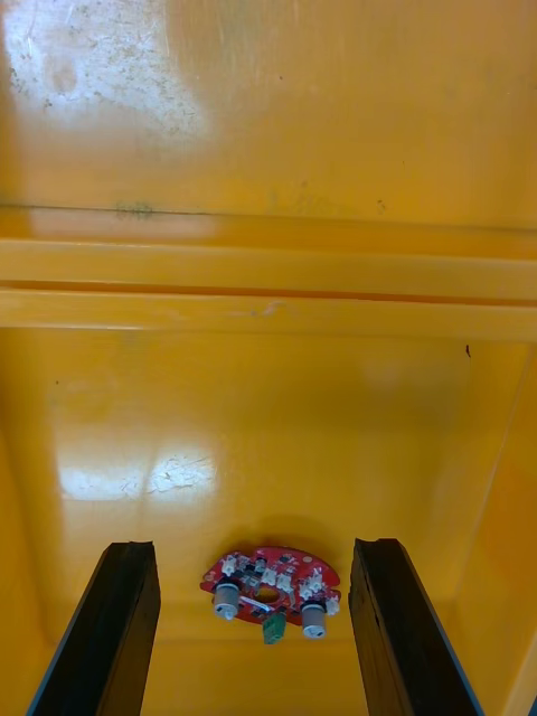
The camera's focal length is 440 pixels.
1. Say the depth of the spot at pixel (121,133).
198 mm from the camera.
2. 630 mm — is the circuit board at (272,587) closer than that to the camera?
Yep
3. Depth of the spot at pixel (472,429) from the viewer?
Around 265 mm.
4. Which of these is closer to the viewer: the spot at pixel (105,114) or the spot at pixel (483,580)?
The spot at pixel (105,114).
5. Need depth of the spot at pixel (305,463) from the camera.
It's roughly 270 mm from the lens.
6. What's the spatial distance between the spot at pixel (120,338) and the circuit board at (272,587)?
~197 mm
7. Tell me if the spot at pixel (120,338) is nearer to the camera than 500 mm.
Yep
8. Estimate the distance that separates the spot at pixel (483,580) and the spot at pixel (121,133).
roughly 341 mm
